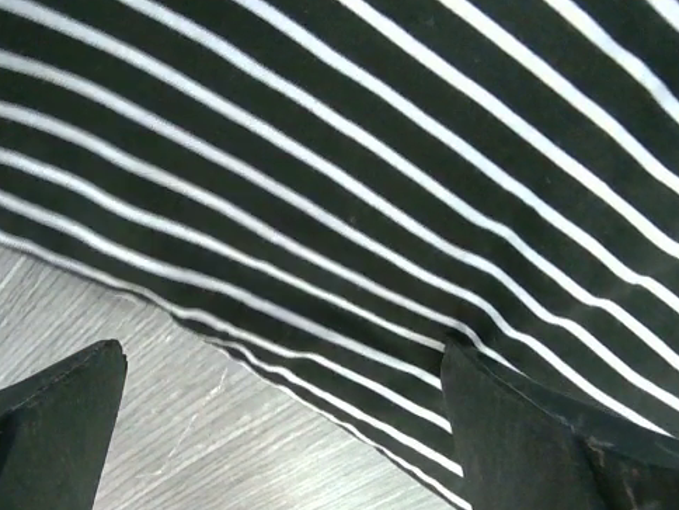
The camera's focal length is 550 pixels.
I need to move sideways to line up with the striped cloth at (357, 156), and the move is 1.7 cm to the right.
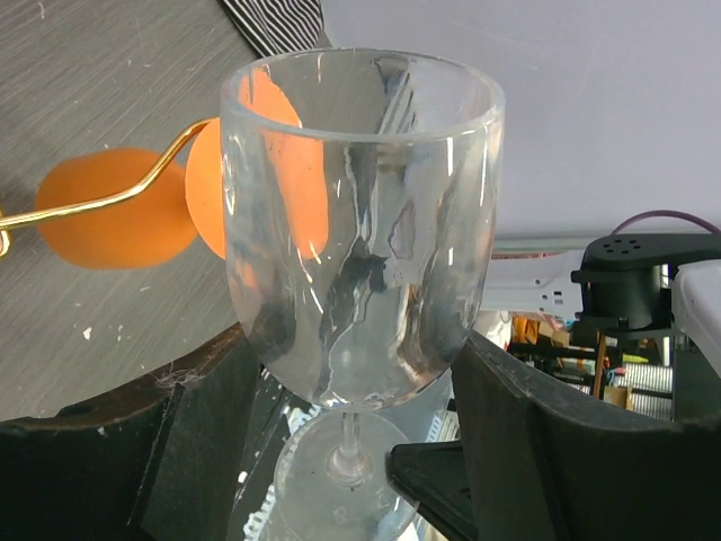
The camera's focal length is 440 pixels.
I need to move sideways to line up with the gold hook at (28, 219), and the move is 10.9 cm to the left.
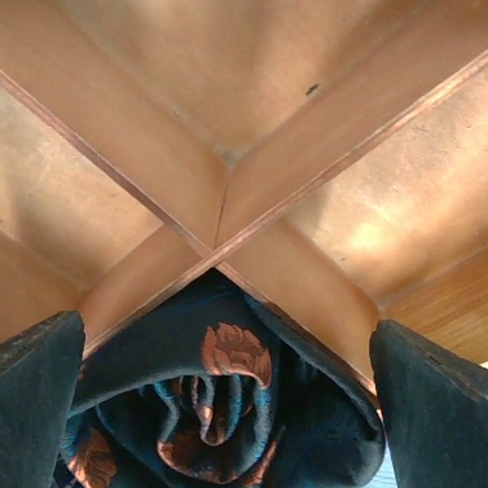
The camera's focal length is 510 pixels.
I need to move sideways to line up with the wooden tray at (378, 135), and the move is 3.3 cm to the right.
